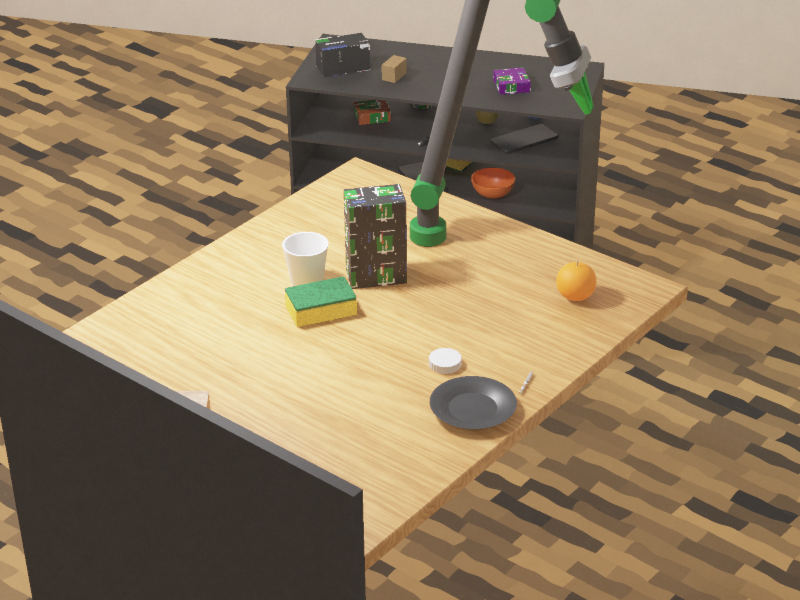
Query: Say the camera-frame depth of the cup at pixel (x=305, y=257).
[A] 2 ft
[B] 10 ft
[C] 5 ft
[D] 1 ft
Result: B
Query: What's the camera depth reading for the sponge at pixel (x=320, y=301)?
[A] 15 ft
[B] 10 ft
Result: B
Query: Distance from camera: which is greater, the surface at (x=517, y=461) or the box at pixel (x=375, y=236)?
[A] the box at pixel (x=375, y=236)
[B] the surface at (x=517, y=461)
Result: B
